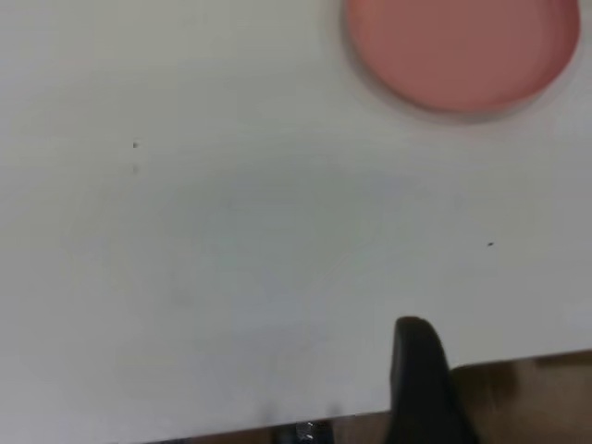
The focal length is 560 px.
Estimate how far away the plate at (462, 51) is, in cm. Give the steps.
Actual size ≈ 17.5 cm
Edge pixels: (358, 56), (572, 56)
Apparent size = 572 - 358 = 214 px
Distance from the camera = focal length · actual size / apparent size = 560 · 17.5 / 214 = 45.8 cm
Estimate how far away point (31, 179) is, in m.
0.413
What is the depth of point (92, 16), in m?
0.457
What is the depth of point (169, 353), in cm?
38.2
